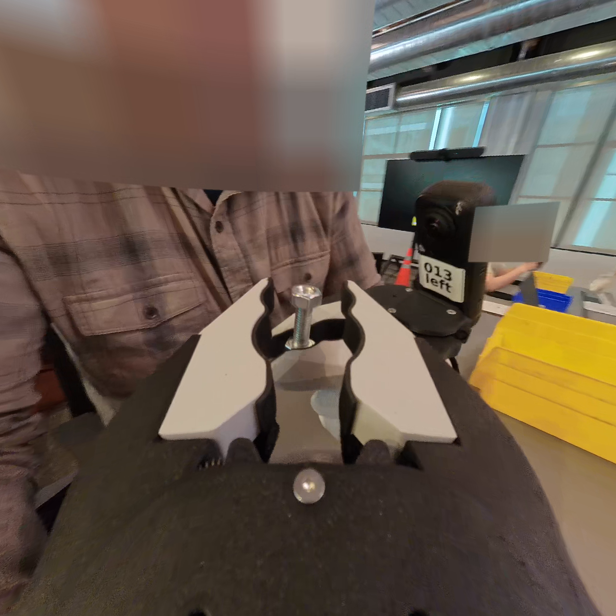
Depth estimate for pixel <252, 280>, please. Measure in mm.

I'd estimate 333 millimetres.

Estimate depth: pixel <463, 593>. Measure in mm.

That's 38 millimetres.

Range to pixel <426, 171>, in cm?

Somewhere near 342.5 centimetres.

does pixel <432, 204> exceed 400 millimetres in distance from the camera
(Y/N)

N.

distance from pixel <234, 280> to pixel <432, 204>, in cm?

Looks like 22.9 centimetres.

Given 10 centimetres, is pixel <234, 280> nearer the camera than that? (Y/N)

N.

